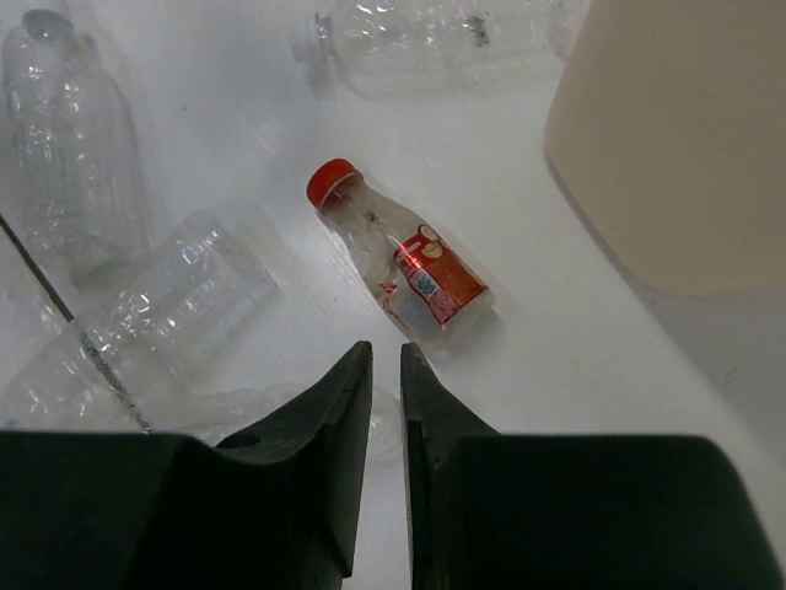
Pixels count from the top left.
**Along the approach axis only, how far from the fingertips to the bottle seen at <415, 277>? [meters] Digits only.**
0.120

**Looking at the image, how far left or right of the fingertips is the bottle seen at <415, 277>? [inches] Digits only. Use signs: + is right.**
0.5

